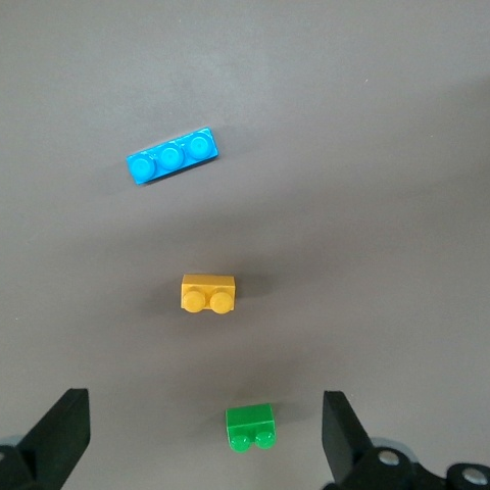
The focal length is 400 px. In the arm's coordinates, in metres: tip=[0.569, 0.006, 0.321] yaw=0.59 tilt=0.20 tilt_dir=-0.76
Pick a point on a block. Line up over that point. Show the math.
Block: at (194, 148)
Going straight down, the gripper lands at: (211, 225)
Offset right in the picture ≈ -0.013 m
Offset up in the picture ≈ 0.093 m
Picture right, in the arm's axes = (cos(yaw), sin(yaw)) = (cos(0.59), sin(0.59)) = (0.831, 0.556)
Picture up, in the arm's axes = (-sin(yaw), cos(yaw)) = (-0.556, 0.831)
Move = offset right · picture right + offset up · picture up = -0.013 · (0.831, 0.556) + 0.093 · (-0.556, 0.831) = (-0.063, 0.070) m
New position = tip + move = (0.569, 0.006) + (-0.063, 0.070) = (0.506, 0.076) m
Distance to move = √((-0.063)² + 0.070²) = 0.094 m
Lined up to begin with (within 0.02 m)? 0.094 ≥ 0.02, so no
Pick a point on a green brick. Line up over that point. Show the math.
Green brick: at (251, 424)
Going straight down, the gripper lands at: (211, 225)
Offset right in the picture ≈ 0.042 m
Offset up in the picture ≈ -0.255 m
Picture right, in the arm's axes = (cos(yaw), sin(yaw)) = (cos(0.59), sin(0.59)) = (0.831, 0.556)
Picture up, in the arm's axes = (-sin(yaw), cos(yaw)) = (-0.556, 0.831)
Move = offset right · picture right + offset up · picture up = 0.042 · (0.831, 0.556) + (-0.255) · (-0.556, 0.831) = (0.177, -0.189) m
New position = tip + move = (0.569, 0.006) + (0.177, -0.189) = (0.746, -0.183) m
Distance to move = √(0.177² + (-0.189)²) = 0.259 m
Lined up to begin with (within 0.02 m)? 0.259 ≥ 0.02, so no
